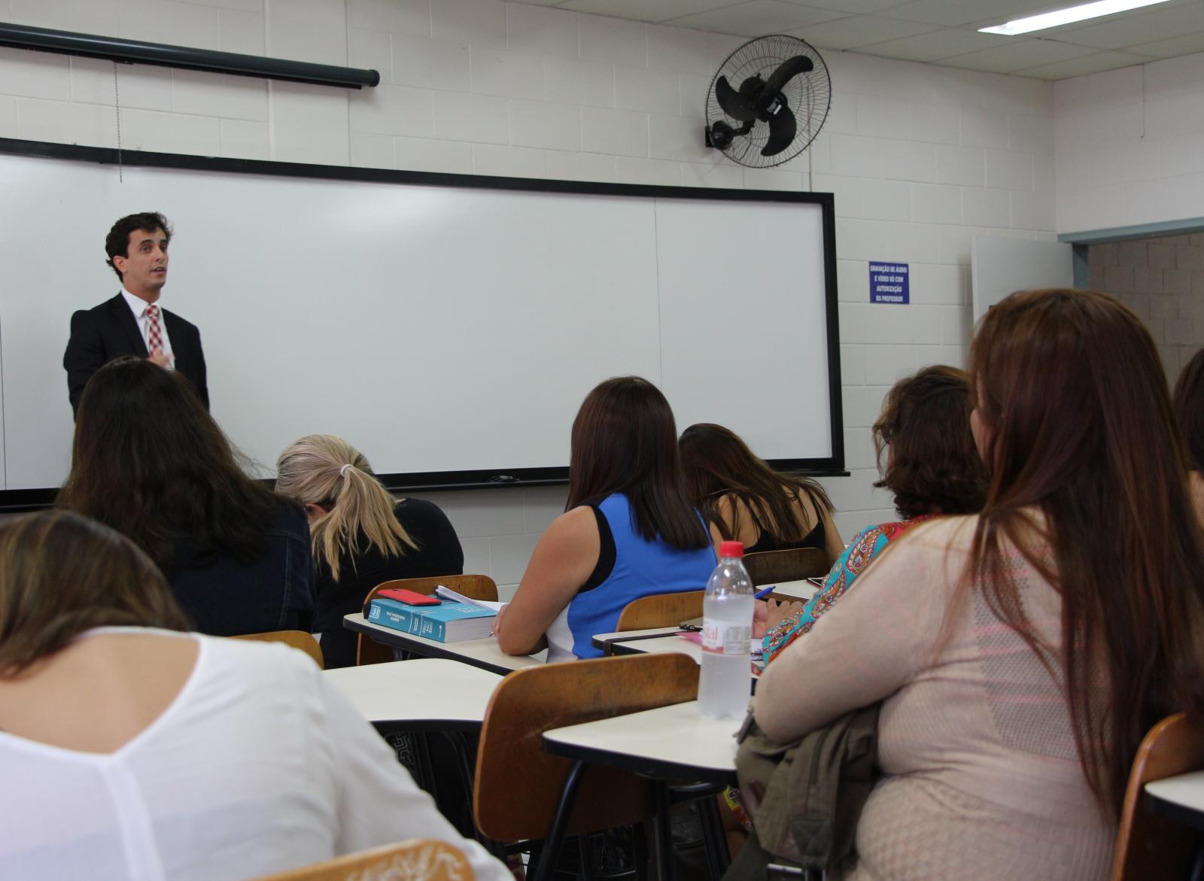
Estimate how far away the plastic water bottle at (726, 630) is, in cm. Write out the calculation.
Edges: (730, 540), (721, 719)
Actual span parallel to the image plane ~ 27.4 cm
Span in pixels = sqrt((730 - 721)**2 + (719 - 540)**2) = 179 px
Focal length ~ 1250 px
Distance from the camera = focal length * actual span / span in pixels = 1250 * 27.4 / 179 = 191.3 cm
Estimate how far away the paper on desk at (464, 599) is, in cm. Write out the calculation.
Edges: (434, 590), (501, 609)
Actual span parallel to the image plane ~ 16.8 cm
Span in pixels = sqrt((501 - 434)**2 + (609 - 590)**2) = 70 px
Distance from the camera = focal length * actual span / span in pixels = 1250 * 16.8 / 70 = 300.0 cm
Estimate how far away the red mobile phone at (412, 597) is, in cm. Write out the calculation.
Edges: (376, 589), (438, 605)
Actual span parallel to the image plane ~ 15.0 cm
Span in pixels = sqrt((438 - 376)**2 + (605 - 589)**2) = 64 px
Distance from the camera = focal length * actual span / span in pixels = 1250 * 15.0 / 64 = 293.0 cm
